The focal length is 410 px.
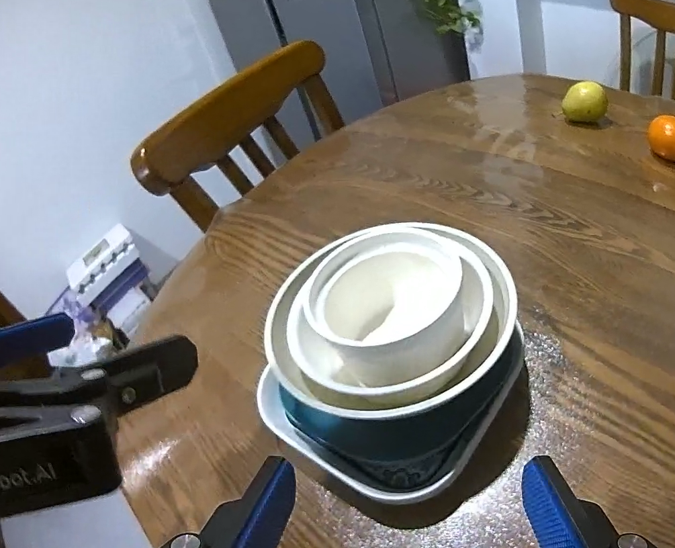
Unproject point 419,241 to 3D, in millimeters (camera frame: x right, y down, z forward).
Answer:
(47, -19, 236)

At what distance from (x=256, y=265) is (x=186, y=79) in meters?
1.656

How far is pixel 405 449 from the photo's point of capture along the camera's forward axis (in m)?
0.185

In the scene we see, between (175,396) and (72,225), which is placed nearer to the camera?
(175,396)

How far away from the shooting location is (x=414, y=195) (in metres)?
0.422

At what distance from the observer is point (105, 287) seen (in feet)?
4.856

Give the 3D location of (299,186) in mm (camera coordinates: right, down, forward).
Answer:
(-49, -112, 518)

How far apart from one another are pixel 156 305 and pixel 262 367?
19.7 cm

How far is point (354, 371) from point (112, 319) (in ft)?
5.345

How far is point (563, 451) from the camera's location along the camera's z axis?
0.635ft

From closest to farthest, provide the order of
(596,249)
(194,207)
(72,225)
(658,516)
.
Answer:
(658,516), (596,249), (194,207), (72,225)

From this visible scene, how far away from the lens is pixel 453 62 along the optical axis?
4.630ft

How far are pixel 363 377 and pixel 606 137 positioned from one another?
44.9 centimetres

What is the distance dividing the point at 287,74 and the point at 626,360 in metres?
0.682

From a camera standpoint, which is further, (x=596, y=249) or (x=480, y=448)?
(x=596, y=249)

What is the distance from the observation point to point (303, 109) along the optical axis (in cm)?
158.9

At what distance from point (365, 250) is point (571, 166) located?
29.1 cm

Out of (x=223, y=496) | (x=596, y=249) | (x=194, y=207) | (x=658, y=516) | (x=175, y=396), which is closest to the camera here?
(x=658, y=516)

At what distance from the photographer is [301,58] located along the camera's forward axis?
692mm

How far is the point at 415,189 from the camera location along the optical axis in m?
0.431

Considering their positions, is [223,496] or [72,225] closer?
[223,496]

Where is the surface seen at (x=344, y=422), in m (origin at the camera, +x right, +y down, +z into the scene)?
(0.002, 0.072, 0.192)

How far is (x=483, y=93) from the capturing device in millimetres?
600
